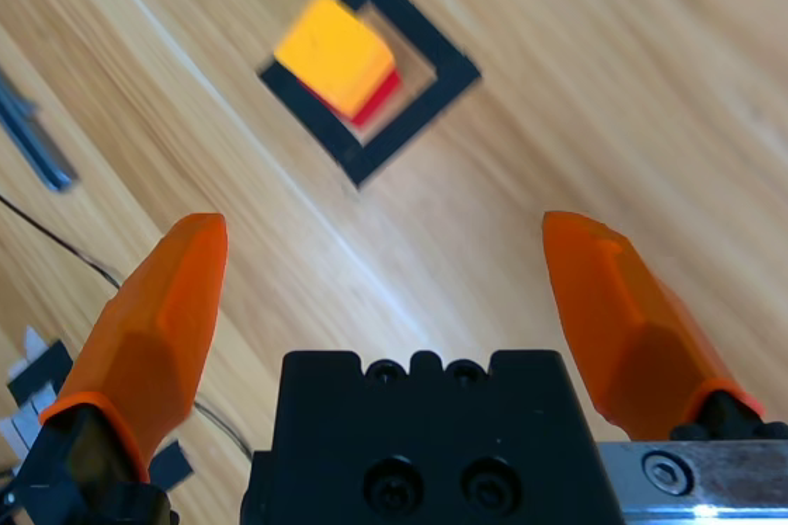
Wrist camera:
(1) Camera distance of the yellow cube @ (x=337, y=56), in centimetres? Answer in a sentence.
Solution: Its depth is about 26.6 cm.
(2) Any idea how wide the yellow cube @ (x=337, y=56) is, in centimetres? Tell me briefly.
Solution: Approximately 5.4 cm.
